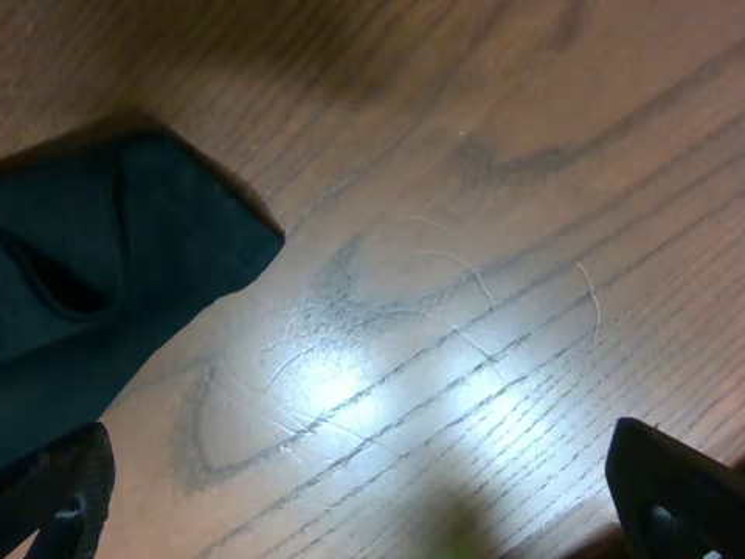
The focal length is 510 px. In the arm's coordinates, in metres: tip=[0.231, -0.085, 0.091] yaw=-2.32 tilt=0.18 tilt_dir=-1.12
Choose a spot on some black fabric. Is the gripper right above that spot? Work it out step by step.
Black fabric: at (41, 270)
Where the gripper would land: (338, 298)
Gap right in the image ≈ -0.111 m
Gap up in the image ≈ 0.012 m
Image right, in the arm's axes = (cos(yaw), sin(yaw)) = (cos(-2.32), sin(-2.32)) = (-0.681, -0.732)
Image up, in the arm's axes = (-sin(yaw), cos(yaw)) = (0.732, -0.681)
Move = gap right * image right + gap up * image up = -0.111 * (-0.681, -0.732) + 0.012 * (0.732, -0.681) = (0.084, 0.073) m
New position = tip + move = (0.231, -0.085) + (0.084, 0.073) = (0.315, -0.012) m
Distance to move = sqrt(0.084^2 + 0.073^2) = 0.111 m
Lined up (within 0.02 m)? 0.111 >= 0.02, so no
